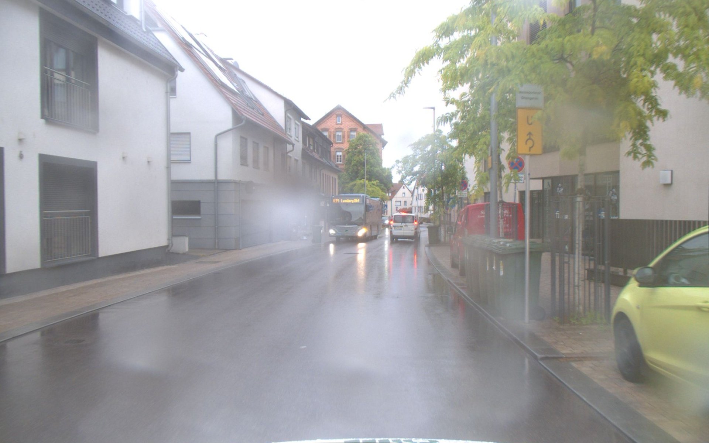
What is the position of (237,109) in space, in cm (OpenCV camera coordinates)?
(-541, -452, 2620)

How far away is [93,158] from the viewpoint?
14.1m

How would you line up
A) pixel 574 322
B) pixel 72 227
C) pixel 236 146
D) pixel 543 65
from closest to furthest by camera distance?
pixel 543 65 < pixel 574 322 < pixel 72 227 < pixel 236 146

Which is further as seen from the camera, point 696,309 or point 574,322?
point 574,322

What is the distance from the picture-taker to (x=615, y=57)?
776 cm

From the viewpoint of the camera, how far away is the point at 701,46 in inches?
279

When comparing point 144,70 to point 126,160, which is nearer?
point 126,160

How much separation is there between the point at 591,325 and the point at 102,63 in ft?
40.8

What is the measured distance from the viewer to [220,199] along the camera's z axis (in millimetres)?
26410

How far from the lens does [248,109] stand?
1148 inches

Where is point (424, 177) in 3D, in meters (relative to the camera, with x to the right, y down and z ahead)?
(3.76, -2.28, 35.13)

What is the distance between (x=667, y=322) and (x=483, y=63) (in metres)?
4.47

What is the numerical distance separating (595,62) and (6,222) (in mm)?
10268

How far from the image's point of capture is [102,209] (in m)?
14.5

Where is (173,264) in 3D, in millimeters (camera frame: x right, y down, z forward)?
(-6201, 1481, 19762)

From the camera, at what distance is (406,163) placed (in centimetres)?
3429

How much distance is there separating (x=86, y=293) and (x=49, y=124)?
11.3ft

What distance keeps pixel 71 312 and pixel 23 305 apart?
137cm

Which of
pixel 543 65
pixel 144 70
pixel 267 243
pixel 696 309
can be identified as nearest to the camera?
pixel 696 309

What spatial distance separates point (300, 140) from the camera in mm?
45175

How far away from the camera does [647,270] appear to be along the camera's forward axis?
16.8 ft

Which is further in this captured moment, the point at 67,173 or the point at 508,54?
the point at 67,173

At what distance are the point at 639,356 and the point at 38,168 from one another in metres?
11.2
